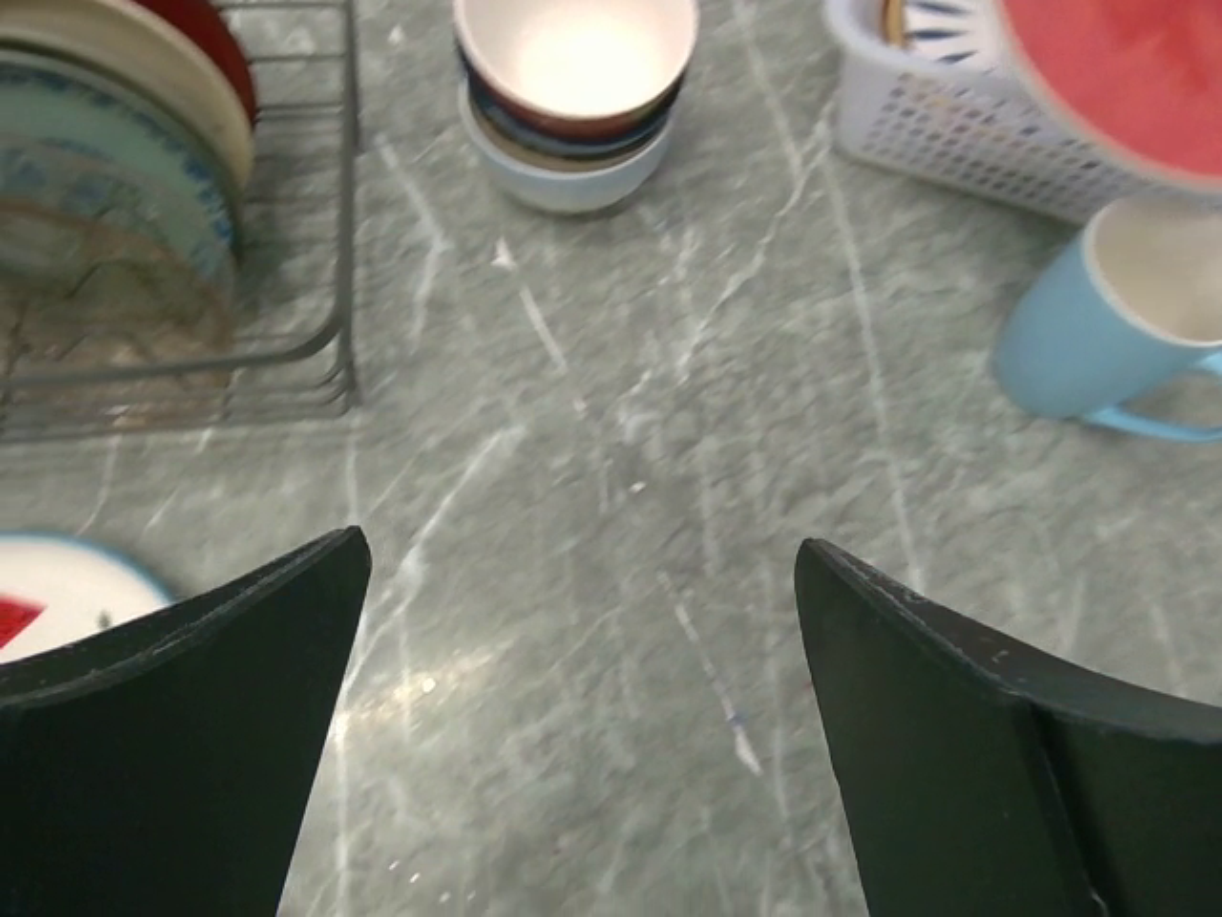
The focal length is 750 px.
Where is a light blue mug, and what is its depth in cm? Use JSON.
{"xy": [1121, 316], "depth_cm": 32.7}
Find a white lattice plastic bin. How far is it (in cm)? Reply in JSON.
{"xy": [965, 128], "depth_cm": 41.1}
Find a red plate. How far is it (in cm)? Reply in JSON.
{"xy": [1127, 67], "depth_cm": 30.5}
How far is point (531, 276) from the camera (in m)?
0.44
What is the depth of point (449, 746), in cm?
34.3
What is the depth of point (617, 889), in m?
0.33
